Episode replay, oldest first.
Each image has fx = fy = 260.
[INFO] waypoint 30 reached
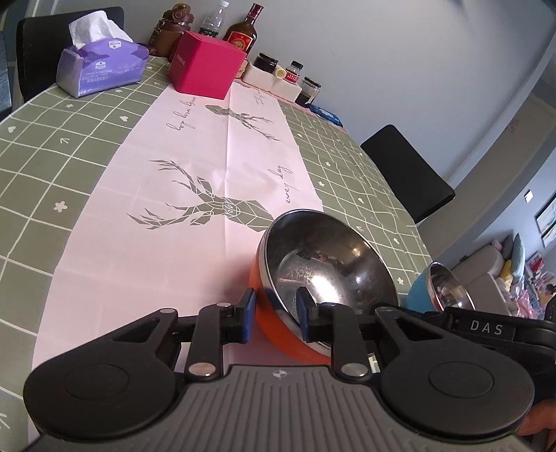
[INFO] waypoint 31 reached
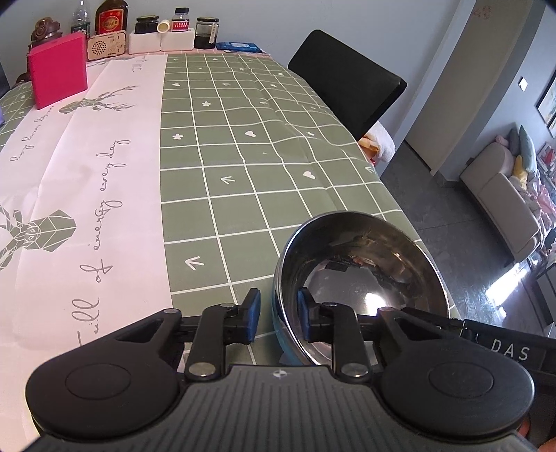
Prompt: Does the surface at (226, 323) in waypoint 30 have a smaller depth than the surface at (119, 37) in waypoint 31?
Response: yes

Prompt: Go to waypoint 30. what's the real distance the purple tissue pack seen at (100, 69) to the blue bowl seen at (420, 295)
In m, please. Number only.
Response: 0.552

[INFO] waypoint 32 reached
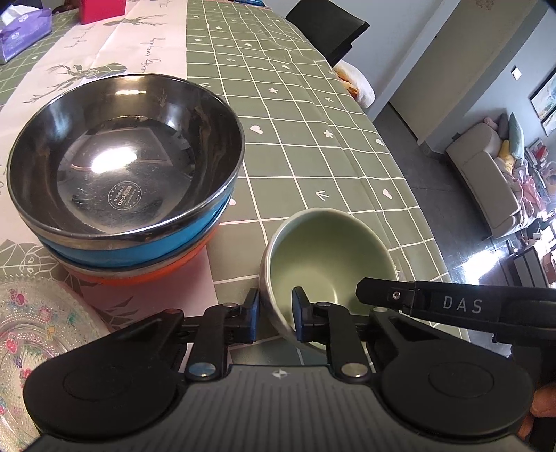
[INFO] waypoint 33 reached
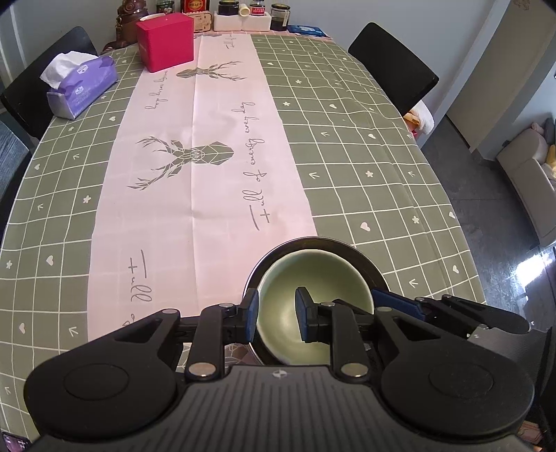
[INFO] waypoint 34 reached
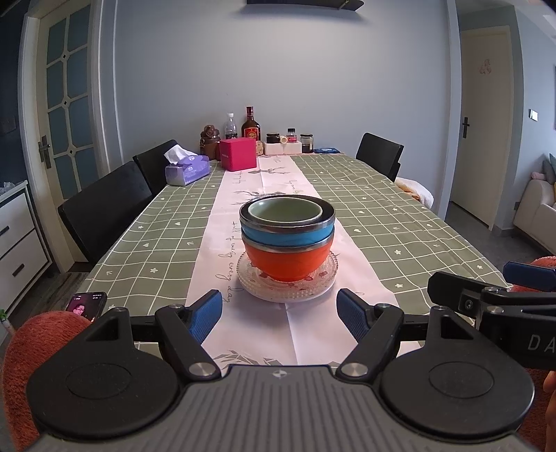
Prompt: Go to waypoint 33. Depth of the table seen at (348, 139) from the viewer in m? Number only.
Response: 0.431

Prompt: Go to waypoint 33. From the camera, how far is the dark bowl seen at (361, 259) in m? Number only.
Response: 0.217

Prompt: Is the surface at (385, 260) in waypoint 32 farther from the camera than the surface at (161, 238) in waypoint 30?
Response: no

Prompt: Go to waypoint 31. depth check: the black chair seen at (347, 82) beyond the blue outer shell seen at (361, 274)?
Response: yes

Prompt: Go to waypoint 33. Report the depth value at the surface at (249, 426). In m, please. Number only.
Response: 0.042

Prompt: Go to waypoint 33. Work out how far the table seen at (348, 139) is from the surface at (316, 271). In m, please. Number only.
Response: 0.309

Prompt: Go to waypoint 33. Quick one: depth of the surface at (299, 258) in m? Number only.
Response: 0.204

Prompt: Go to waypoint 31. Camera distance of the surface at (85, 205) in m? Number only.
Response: 0.203

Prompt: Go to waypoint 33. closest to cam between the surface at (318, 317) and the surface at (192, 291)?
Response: surface at (318, 317)

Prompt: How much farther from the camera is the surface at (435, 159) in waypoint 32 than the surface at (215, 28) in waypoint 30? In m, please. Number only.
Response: 1.517

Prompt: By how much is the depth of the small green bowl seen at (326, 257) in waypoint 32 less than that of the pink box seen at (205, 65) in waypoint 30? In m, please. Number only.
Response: 0.218

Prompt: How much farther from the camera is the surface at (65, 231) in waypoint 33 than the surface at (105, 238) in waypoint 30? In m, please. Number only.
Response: 0.089

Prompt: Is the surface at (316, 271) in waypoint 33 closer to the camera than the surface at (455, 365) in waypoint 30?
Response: no

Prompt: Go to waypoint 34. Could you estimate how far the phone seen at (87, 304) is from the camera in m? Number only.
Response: 0.310

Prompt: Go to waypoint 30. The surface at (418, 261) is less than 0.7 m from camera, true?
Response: yes

